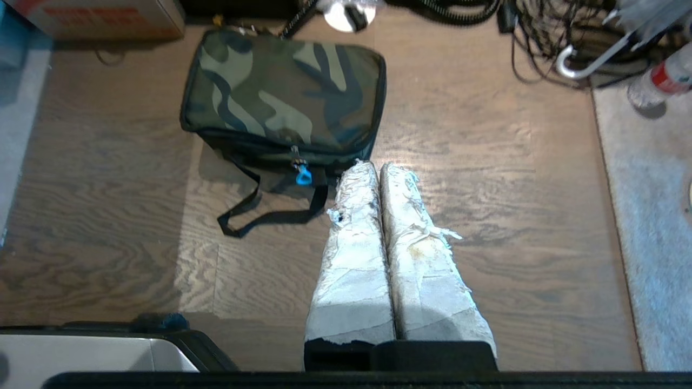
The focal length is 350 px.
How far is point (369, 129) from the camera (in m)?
0.548
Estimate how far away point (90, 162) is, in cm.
72.1
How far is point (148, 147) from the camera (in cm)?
72.4
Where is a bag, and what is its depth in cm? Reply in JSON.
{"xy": [282, 107], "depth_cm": 54.3}
